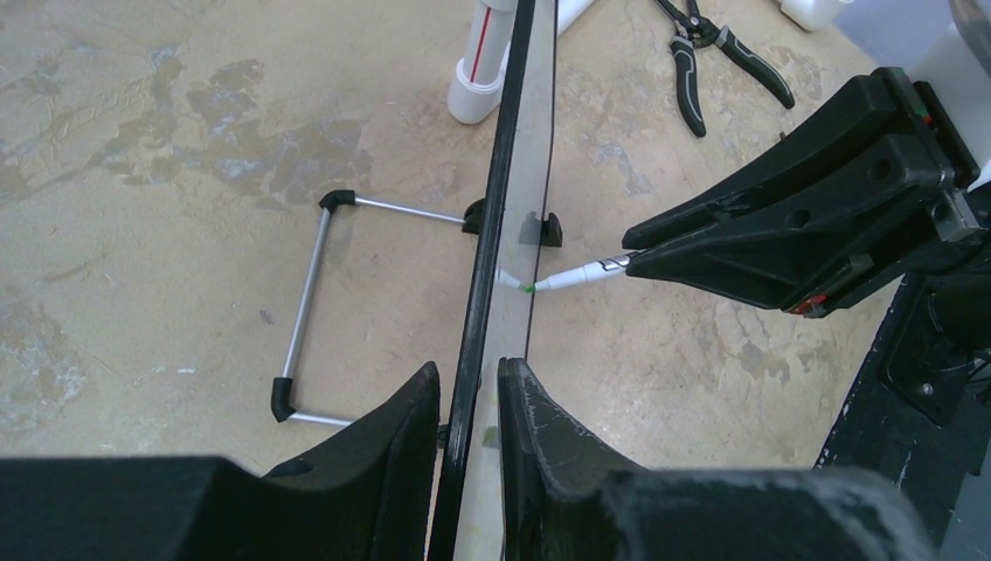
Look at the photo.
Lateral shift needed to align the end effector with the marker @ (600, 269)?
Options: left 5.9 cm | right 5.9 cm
right 5.9 cm
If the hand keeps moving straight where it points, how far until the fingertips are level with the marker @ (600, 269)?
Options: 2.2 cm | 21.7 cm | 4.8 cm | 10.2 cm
10.2 cm
